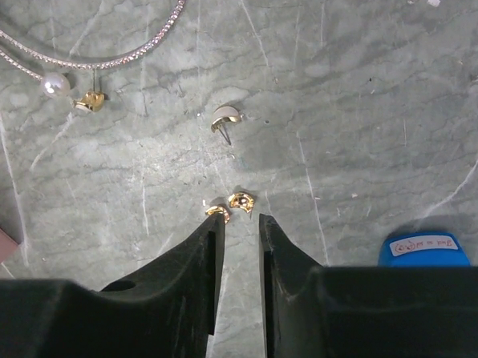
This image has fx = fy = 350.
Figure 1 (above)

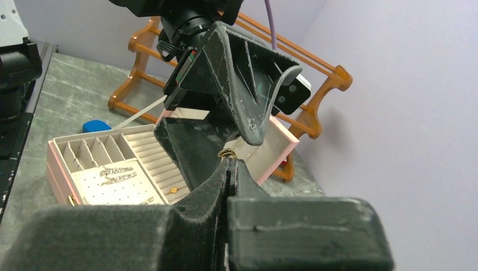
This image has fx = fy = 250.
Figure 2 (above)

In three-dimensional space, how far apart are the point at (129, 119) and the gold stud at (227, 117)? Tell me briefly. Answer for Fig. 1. Just about 1.9 in.
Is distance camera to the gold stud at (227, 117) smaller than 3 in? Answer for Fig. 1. No
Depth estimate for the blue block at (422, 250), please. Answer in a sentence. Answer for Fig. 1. The blue block at (422, 250) sits about 6.3 in away.
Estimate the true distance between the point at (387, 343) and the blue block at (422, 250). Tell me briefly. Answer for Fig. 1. Looks like 5.9 in.
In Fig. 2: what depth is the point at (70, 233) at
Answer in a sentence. The point at (70, 233) sits about 1.2 in away.
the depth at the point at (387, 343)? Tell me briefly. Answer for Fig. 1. Maybe 1.2 in.
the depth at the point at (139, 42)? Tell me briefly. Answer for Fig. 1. 5.9 in or so.
